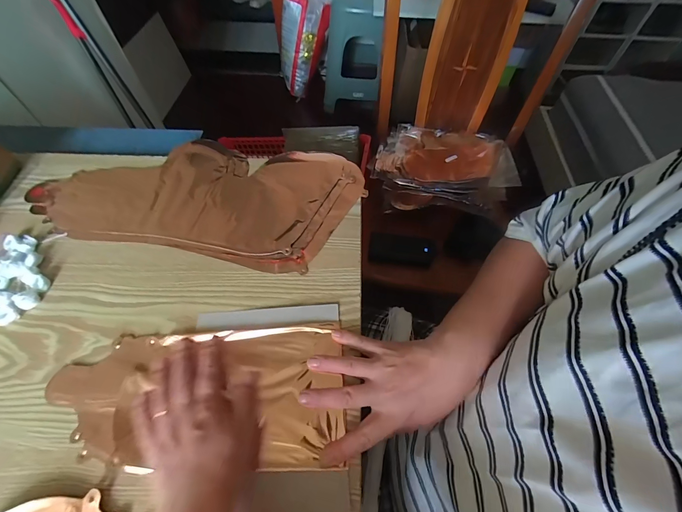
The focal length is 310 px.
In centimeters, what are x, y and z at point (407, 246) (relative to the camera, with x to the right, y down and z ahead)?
(16.9, -2.5, 78.4)

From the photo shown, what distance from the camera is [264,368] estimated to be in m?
0.33

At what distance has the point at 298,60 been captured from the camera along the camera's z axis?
188.3 cm

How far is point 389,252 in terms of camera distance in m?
0.78

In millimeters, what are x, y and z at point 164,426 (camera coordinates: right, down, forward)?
(-162, 157, 284)

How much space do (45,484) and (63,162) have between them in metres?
0.45

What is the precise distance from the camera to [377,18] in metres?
1.65

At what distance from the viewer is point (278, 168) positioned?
0.49 m

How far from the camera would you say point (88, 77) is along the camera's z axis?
96.7cm

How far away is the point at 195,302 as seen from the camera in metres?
0.37

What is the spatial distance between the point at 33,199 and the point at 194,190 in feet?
0.77

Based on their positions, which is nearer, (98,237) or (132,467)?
(132,467)

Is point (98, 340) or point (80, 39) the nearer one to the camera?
point (98, 340)

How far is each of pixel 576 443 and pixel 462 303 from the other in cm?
16.0

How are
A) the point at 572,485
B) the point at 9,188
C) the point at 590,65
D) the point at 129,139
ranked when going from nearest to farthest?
the point at 572,485 < the point at 9,188 < the point at 129,139 < the point at 590,65

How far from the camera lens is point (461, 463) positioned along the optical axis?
0.940 ft

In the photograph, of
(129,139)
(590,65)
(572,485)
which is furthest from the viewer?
(590,65)

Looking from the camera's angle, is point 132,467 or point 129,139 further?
point 129,139

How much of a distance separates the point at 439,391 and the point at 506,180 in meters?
0.66

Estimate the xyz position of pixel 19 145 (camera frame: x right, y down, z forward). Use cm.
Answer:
(-57.3, -19.8, 55.1)

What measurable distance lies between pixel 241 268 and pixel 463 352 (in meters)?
0.28

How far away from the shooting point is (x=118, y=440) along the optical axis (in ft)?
0.97

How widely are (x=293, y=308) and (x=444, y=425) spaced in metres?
0.20
